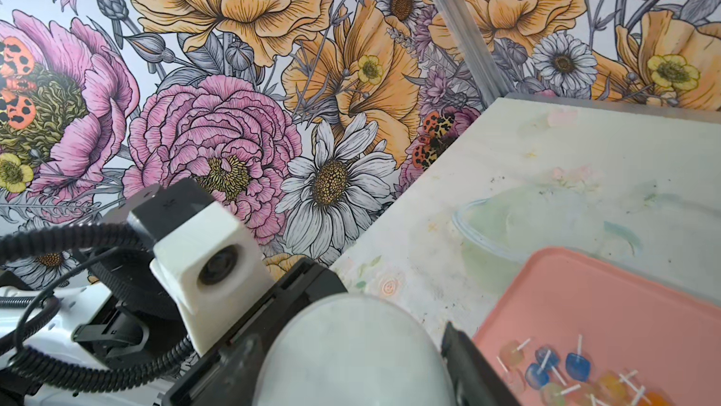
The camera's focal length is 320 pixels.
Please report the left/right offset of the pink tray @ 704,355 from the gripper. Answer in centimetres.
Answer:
Right: 31.4 cm.
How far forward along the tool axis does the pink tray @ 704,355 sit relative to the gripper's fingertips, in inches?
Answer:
4.9 in.
